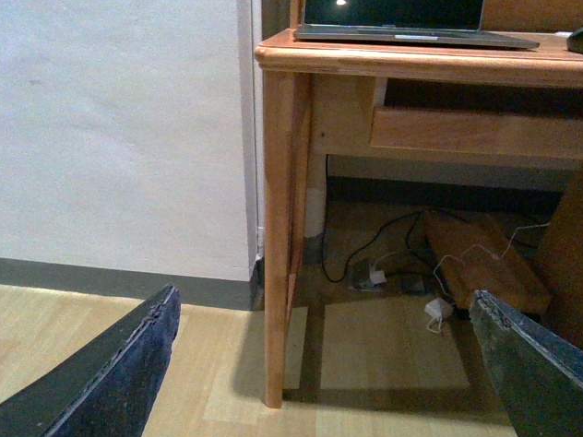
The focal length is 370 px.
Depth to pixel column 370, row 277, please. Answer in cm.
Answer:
117.4 cm
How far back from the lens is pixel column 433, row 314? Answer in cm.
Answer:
105.2 cm
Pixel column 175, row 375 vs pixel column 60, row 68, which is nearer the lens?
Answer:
Pixel column 60, row 68
